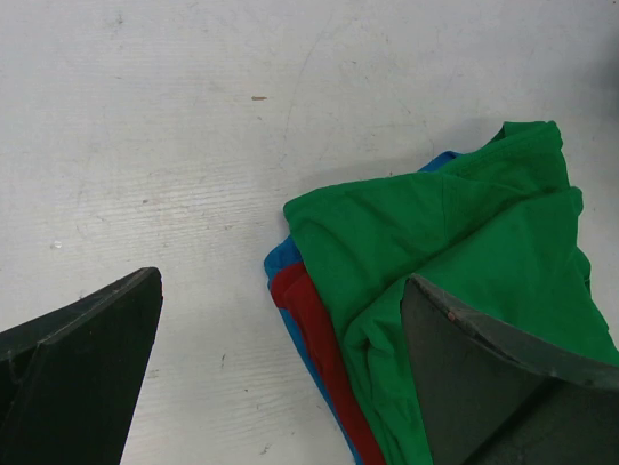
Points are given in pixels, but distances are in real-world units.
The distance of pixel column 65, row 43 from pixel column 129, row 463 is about 31.9 centimeters.
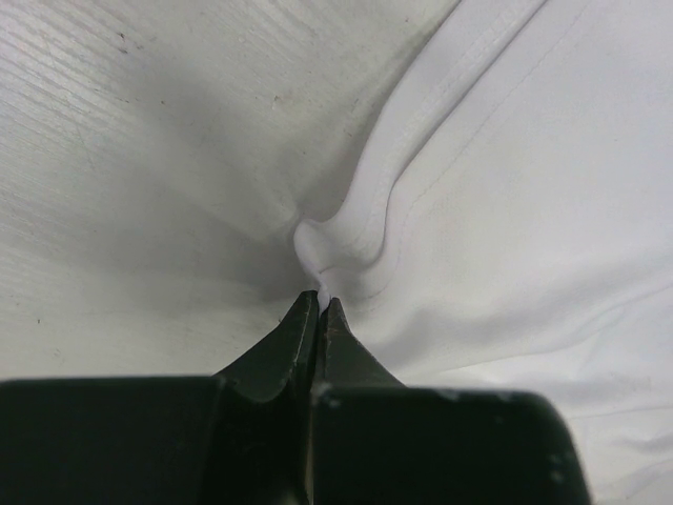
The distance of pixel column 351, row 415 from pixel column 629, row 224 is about 21.3 centimeters.
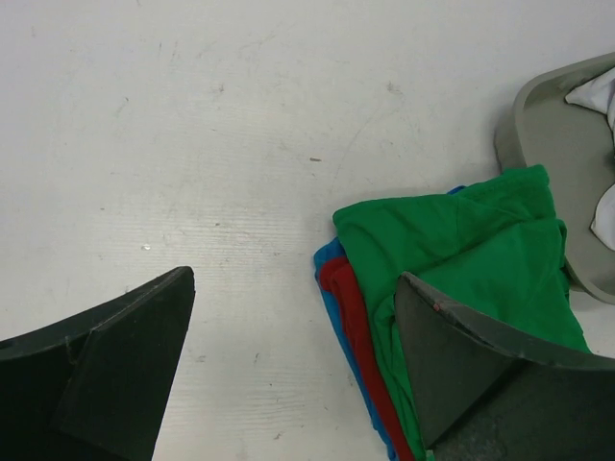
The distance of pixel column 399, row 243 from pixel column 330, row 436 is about 20.2 centimeters.
